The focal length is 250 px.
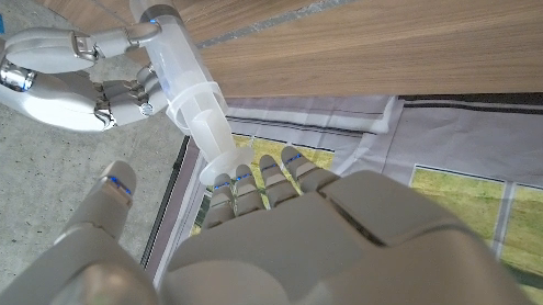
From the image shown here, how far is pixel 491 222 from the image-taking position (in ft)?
1.283

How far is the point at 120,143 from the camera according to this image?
31.55 inches

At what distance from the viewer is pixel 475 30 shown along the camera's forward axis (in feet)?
1.126

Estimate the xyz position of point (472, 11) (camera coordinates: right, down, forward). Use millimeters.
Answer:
(230, -151, 321)

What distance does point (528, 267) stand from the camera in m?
0.356

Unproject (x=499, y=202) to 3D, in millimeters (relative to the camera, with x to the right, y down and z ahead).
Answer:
(322, 66, 396)

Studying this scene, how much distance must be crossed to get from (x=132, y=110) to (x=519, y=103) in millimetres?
569

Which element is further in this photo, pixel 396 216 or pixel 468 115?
pixel 468 115

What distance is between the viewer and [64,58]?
196mm

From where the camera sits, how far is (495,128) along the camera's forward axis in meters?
0.438

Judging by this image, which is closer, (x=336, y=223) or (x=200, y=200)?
(x=336, y=223)

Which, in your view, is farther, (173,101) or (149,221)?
(149,221)

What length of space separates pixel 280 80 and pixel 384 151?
27.6 centimetres

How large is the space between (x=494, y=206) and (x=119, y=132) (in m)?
0.949

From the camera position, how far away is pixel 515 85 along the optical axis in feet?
1.379

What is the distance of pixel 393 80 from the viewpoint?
491 mm

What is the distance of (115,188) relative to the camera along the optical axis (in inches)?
3.74

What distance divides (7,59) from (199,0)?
0.991 ft

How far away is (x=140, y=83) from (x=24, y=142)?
25.60 inches

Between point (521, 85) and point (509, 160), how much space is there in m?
0.105

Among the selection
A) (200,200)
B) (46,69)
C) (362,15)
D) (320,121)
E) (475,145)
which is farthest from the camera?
(200,200)

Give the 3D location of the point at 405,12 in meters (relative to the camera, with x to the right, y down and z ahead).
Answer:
(0.168, -0.165, 0.341)

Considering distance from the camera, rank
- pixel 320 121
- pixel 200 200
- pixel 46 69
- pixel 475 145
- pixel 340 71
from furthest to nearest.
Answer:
pixel 200 200, pixel 320 121, pixel 340 71, pixel 475 145, pixel 46 69
